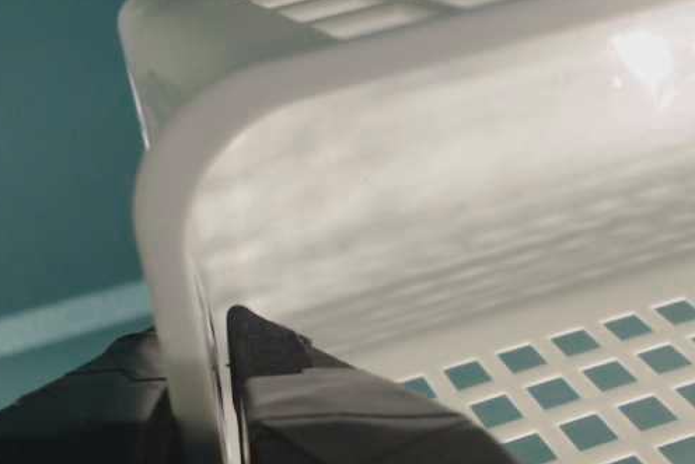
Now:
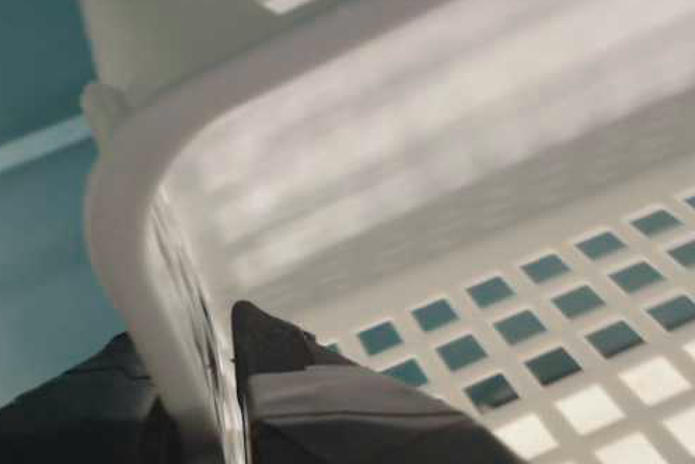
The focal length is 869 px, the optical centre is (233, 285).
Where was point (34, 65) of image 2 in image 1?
[72, 203]
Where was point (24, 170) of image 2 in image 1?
[23, 369]
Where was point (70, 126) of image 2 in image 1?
[115, 307]
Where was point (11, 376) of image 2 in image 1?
out of view
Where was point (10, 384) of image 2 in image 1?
out of view
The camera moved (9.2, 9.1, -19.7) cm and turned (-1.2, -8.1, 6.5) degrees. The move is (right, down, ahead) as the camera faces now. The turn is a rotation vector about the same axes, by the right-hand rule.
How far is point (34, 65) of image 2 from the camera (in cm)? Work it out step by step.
Match in image 1: (72, 203)
Lens distortion: small
Corrected for the turn = (72, 203) rotated by (1.2, 8.1, -6.5) degrees = (187, 198)
Parallax in x = 187 − 34 = 153 px
Pixels from centre = 187 − 233 = -46 px
Depth = (focal length × move right − pixels from centre × move ahead) / parallax = (869 × 9.2 − (-46) × (-19.7)) / 153 = (7994.8 − 906.2) / 153 = 7088.6 / 153 = 46.3 cm
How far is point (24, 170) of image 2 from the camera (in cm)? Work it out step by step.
Match in image 1: (23, 369)
Lens distortion: small
Corrected for the turn = (23, 369) rotated by (1.2, 8.1, -6.5) degrees = (159, 365)
Parallax in y = 365 − 170 = 195 px
Pixels from centre = 365 − 285 = 80 px
Depth = (focal length × move down − pixels from centre × move ahead) / parallax = (869 × 9.1 − 80 × (-19.7)) / 195 = (7907.9 − (-1576)) / 195 = 9483.9 / 195 = 48.6 cm
